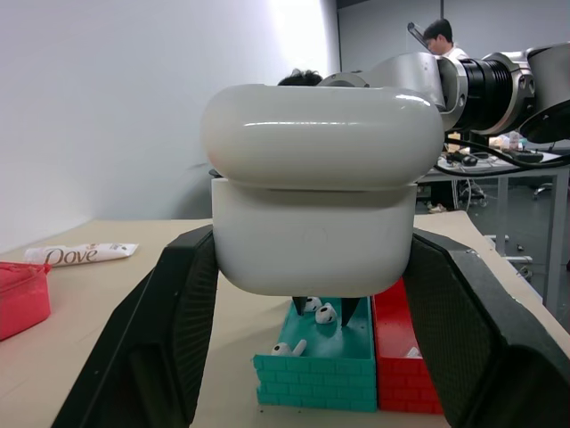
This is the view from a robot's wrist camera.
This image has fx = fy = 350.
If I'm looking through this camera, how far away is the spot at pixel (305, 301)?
~12.8 inches
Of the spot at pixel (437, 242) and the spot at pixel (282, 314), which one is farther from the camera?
The spot at pixel (282, 314)
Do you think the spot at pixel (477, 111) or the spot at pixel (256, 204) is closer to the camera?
The spot at pixel (256, 204)
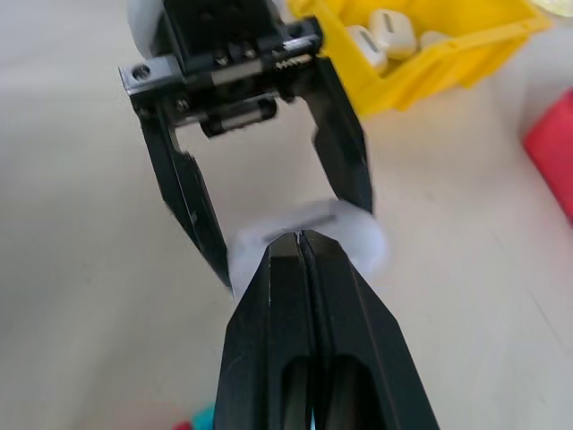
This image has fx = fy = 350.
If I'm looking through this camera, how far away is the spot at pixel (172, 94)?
~5.2 inches
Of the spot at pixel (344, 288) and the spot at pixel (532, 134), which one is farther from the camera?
The spot at pixel (532, 134)
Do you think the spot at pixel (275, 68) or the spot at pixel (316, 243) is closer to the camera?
The spot at pixel (316, 243)
